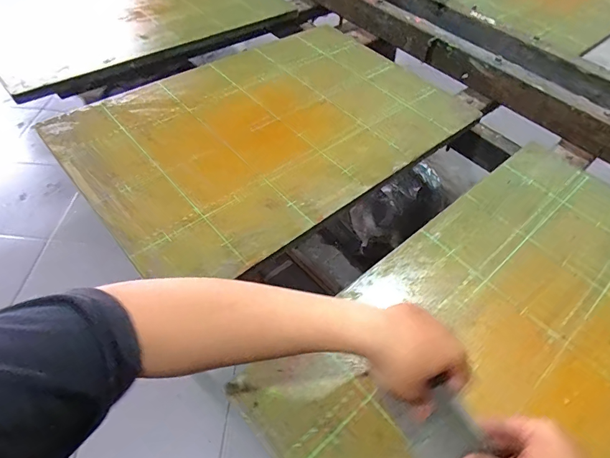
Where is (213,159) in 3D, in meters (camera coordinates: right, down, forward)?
(-0.132, -0.100, 0.567)

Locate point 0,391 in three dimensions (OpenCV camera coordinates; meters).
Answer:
(-0.156, 0.083, 0.201)

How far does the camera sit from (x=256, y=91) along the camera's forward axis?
0.665m

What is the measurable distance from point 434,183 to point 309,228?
67.7cm

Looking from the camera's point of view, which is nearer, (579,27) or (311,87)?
(311,87)

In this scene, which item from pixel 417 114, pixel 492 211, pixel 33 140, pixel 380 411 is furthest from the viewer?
pixel 33 140

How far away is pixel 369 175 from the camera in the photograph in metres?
0.556

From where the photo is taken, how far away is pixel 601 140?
24.69 inches

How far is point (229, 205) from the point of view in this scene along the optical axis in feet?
1.674

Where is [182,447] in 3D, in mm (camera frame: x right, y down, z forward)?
(-347, 617, 1108)

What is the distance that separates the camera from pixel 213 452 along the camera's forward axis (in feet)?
3.643

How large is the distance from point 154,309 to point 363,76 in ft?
1.957

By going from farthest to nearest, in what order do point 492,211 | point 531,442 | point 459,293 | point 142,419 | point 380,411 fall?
1. point 142,419
2. point 492,211
3. point 459,293
4. point 380,411
5. point 531,442

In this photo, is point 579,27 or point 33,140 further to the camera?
point 33,140

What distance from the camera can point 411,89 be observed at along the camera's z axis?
0.709 metres

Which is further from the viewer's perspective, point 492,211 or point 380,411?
point 492,211

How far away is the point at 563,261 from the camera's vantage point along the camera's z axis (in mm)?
486

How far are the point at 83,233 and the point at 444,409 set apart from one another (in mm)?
1580

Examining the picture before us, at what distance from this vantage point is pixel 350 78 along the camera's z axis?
2.338ft

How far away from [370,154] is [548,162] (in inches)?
10.74

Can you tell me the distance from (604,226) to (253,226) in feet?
1.518

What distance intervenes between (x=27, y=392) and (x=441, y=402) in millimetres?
299

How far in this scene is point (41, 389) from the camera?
21.7cm
